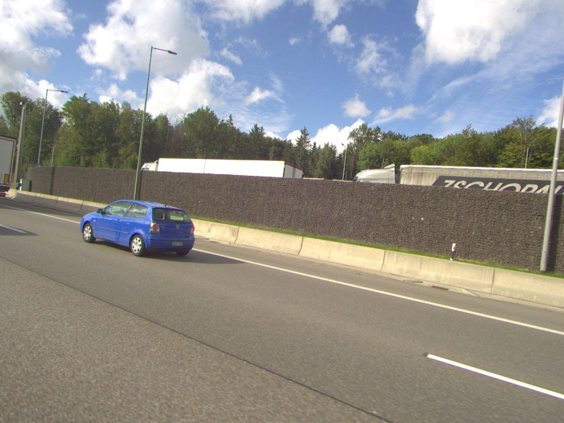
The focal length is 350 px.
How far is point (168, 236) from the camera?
8818 millimetres

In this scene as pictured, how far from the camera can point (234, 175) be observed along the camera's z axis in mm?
26562

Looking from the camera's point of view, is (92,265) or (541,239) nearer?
(92,265)

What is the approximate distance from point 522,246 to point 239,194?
48.7 feet

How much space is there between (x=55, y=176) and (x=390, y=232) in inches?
1307

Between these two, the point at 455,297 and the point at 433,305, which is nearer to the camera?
the point at 433,305

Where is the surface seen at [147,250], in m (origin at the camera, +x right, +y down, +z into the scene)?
(-3.43, 0.97, 9.13)

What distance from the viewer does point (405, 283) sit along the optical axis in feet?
35.0

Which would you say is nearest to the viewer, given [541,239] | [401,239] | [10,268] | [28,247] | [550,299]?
[10,268]

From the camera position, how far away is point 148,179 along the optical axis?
87.9ft

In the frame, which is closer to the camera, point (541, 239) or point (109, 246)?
point (109, 246)

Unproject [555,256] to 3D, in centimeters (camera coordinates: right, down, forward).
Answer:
(1026, 162, 1241)

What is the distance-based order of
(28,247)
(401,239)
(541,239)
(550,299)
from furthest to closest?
(401,239), (541,239), (550,299), (28,247)

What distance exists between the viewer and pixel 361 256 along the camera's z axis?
42.1 feet

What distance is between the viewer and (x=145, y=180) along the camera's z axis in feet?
88.5

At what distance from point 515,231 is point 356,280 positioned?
777 cm

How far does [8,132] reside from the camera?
20.2m

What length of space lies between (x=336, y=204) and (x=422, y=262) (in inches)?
269

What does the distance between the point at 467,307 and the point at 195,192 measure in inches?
753

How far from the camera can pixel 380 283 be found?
10033 millimetres

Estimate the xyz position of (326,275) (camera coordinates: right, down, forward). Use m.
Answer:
(1.34, 1.83, 10.29)

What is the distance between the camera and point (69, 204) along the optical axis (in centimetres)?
2536

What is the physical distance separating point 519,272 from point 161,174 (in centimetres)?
2264
